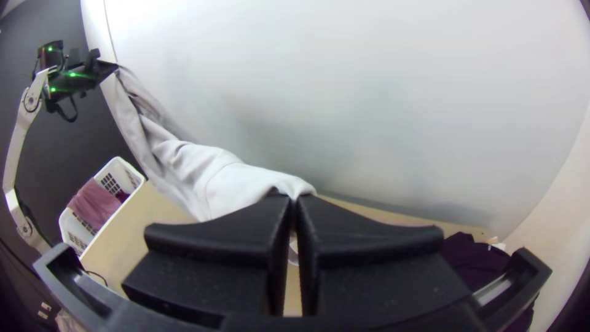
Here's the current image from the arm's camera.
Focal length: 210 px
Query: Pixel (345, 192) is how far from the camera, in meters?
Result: 0.628 m
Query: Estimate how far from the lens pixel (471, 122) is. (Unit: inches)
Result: 13.9 in
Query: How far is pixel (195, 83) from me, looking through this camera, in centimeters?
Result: 60.2 cm
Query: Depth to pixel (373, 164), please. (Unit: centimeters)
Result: 53.1 cm
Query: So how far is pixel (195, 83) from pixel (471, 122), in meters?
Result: 0.772 m
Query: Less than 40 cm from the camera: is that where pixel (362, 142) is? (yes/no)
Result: no
